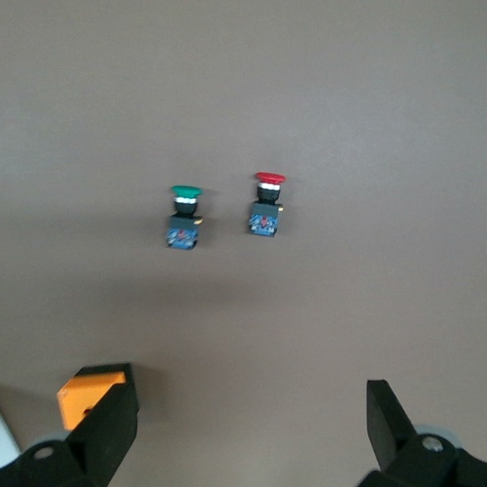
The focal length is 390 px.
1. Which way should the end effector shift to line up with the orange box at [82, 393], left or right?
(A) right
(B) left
B
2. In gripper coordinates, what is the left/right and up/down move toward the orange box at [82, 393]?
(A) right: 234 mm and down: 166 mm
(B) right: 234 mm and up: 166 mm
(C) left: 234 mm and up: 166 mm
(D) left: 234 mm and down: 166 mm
D
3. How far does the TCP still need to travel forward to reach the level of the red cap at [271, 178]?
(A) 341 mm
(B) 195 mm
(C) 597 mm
A
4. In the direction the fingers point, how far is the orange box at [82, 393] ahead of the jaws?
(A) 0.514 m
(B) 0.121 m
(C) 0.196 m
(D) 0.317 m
D
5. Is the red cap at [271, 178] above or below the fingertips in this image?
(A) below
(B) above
B
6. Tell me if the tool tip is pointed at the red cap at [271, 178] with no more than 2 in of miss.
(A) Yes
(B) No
B
